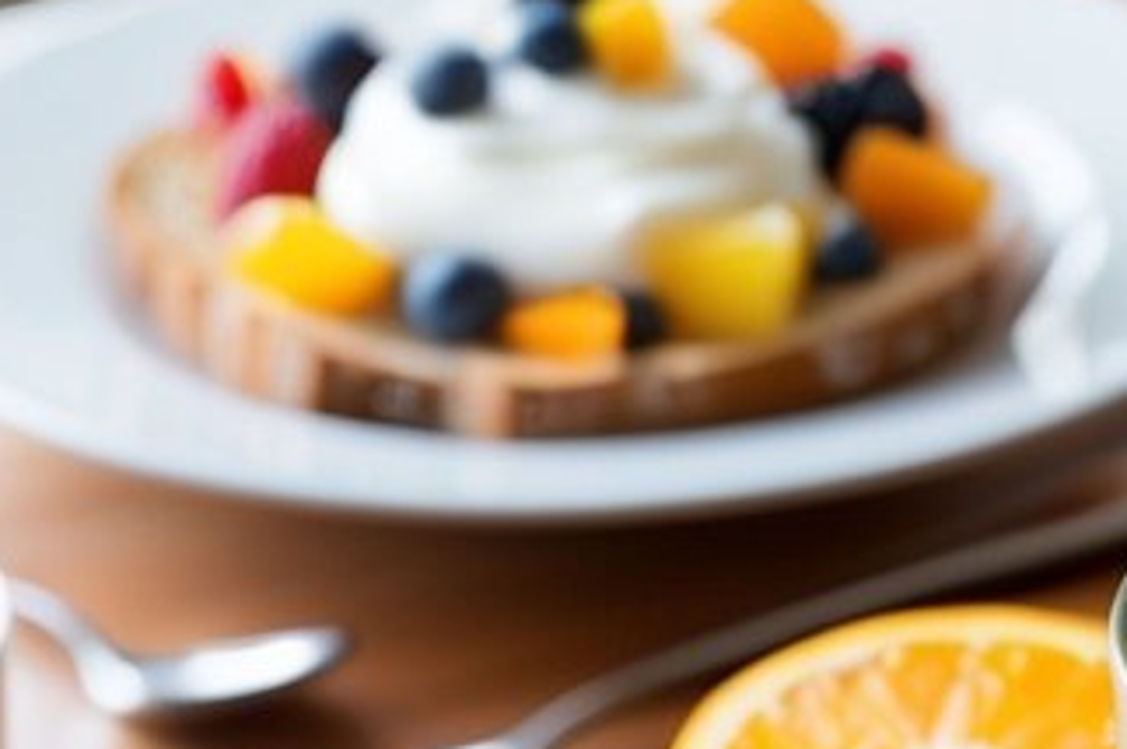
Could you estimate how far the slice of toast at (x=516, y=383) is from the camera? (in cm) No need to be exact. 91 cm
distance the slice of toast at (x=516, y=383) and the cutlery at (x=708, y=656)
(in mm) 49 mm
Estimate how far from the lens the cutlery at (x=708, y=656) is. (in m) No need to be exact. 0.90 m
